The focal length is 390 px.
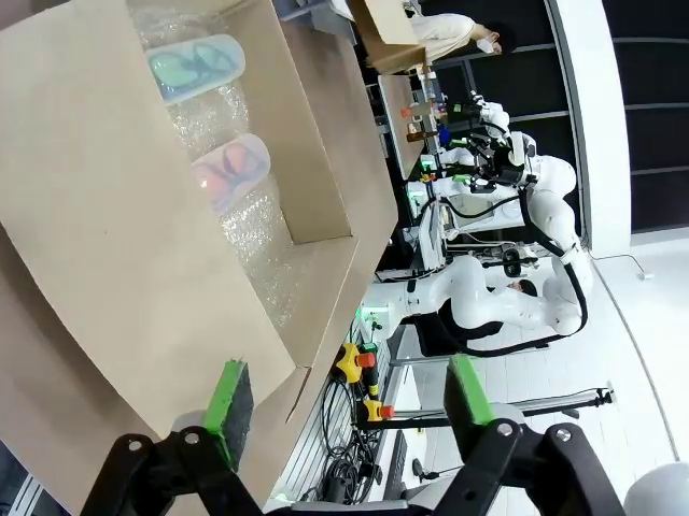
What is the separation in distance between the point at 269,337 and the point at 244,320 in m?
0.030

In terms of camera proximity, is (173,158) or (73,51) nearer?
(73,51)

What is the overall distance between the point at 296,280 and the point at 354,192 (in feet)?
1.346

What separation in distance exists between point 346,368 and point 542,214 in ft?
2.026

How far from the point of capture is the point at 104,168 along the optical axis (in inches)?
7.83

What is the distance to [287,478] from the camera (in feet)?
2.306

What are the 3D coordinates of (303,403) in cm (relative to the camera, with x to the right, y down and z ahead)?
(-5.9, 20.1, 53.3)

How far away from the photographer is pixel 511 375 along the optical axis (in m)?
3.401

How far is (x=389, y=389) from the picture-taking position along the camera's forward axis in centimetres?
140.5

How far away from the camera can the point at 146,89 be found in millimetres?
213

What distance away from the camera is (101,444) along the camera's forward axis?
23.5 cm

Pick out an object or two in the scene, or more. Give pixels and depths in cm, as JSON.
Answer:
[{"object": "mint case", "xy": [193, 66], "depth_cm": 35.1}, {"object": "pink case", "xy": [229, 169], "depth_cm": 42.5}]

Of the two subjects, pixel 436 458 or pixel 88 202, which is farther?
pixel 436 458

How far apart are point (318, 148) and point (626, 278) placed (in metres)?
4.870

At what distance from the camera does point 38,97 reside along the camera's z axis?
0.520 feet

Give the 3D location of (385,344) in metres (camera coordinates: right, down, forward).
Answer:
(0.164, 0.315, 1.494)

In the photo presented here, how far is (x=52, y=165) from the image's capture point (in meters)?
0.172

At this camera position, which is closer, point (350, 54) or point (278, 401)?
point (278, 401)
